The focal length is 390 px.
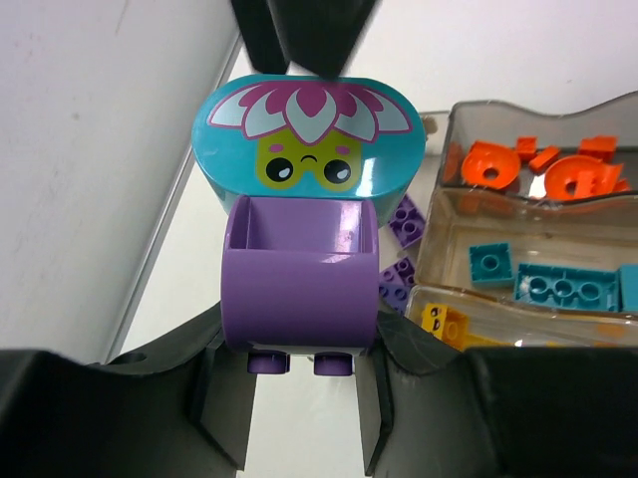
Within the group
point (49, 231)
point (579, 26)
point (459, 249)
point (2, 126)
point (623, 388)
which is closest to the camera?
point (623, 388)

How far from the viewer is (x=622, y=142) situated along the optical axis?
1.011 feet

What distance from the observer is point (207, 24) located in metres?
0.622

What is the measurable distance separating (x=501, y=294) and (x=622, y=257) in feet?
0.291

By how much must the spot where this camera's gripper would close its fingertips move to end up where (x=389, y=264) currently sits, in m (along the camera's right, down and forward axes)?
(0.070, 0.003, 0.223)

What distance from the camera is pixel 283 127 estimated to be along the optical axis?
0.336ft

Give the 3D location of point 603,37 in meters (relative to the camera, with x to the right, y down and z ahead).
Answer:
(0.259, -0.190, 0.354)

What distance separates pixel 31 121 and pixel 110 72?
121mm

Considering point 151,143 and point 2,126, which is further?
point 151,143

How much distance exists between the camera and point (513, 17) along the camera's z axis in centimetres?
40.5

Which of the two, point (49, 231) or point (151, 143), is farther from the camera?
point (151, 143)

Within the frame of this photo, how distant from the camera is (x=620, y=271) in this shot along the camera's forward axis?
259 mm

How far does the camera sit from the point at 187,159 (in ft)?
1.947

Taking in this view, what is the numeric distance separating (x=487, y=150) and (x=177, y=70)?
1.549ft

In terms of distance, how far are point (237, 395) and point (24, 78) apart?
500 mm

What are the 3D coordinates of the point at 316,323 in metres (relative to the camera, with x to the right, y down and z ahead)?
(-0.001, 0.016, 0.078)

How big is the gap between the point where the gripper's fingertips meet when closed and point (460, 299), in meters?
0.166

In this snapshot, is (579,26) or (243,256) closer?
(243,256)

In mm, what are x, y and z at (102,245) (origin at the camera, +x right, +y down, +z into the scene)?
(-292, 2, 513)

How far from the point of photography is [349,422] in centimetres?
33.7

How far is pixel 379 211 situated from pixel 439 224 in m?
0.234

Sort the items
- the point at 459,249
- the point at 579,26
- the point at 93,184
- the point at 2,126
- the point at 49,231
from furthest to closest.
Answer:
the point at 93,184 → the point at 49,231 → the point at 2,126 → the point at 579,26 → the point at 459,249

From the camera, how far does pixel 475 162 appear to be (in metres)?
0.353

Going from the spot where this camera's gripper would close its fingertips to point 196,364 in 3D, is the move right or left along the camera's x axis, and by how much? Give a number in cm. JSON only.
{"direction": "left", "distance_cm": 1.8}

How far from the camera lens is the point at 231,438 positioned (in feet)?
0.322

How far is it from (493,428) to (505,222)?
33.2 centimetres

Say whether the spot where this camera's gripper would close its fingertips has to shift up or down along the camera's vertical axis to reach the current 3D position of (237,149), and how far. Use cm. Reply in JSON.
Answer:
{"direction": "up", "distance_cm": 4.1}
